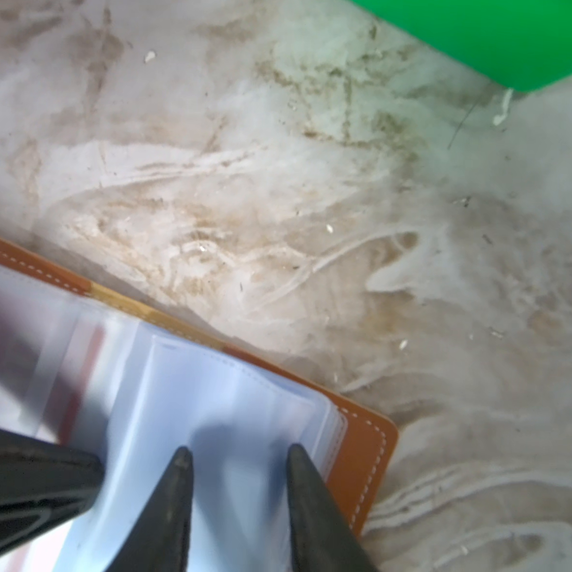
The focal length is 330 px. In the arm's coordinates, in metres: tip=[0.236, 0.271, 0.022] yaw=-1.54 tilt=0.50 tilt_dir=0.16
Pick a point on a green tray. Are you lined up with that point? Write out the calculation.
Green tray: pixel (527, 36)
Spot straight below the gripper: (243, 461)
Offset right in the image: about 0.069 m
Offset up in the image: about 0.106 m
Image right, in the arm's axes = (cos(yaw), sin(yaw)) = (cos(-1.54), sin(-1.54)) = (0.031, -1.000)
Image up, in the arm's axes = (-sin(yaw), cos(yaw)) = (1.000, 0.031)
Move = offset right * image right + offset up * image up = 0.069 * (0.031, -1.000) + 0.106 * (1.000, 0.031) = (0.108, -0.066) m
Goal = tip + move = (0.236, 0.271) + (0.108, -0.066) = (0.344, 0.205) m
Distance to move = sqrt(0.108^2 + (-0.066)^2) = 0.127 m
Lined up (within 0.02 m)? 0.127 >= 0.02, so no
